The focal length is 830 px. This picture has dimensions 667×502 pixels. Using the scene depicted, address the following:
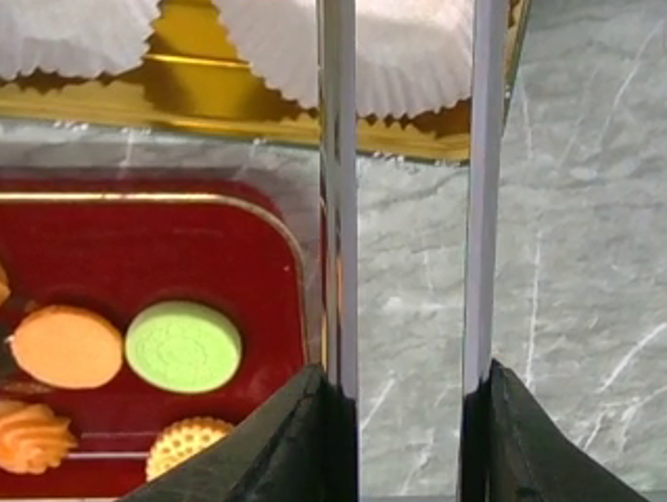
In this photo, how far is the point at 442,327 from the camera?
0.335 metres

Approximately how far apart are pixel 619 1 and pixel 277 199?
0.436 feet

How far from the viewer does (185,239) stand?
30.7cm

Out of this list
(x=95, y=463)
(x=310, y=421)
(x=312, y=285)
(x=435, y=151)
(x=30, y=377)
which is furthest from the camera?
(x=95, y=463)

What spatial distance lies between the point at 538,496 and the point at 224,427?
0.957 ft

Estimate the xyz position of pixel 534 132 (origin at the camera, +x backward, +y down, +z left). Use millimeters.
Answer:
(-277, -40, -69)

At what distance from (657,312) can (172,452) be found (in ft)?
0.705

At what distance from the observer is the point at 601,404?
362 millimetres

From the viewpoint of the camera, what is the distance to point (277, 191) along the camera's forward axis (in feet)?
0.972

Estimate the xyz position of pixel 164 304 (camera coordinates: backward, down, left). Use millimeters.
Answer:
(-325, 21, 64)

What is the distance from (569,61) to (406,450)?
0.204 m

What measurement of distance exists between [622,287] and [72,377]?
22.4cm

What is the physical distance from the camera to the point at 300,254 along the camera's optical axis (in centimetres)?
29.2

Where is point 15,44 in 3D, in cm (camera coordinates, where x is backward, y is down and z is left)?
(-24.5, -5.8, 8.8)

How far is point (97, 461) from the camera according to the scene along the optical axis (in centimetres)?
38.4

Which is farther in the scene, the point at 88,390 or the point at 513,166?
the point at 88,390

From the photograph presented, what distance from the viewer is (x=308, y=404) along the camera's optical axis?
12.3 cm

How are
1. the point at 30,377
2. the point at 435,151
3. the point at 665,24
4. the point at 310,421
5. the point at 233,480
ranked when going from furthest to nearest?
the point at 30,377, the point at 665,24, the point at 435,151, the point at 310,421, the point at 233,480

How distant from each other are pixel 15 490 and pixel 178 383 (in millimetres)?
104

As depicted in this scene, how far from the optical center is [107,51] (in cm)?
24.5

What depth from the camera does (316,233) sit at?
0.307 meters

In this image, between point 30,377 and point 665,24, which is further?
point 30,377

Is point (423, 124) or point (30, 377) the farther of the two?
point (30, 377)
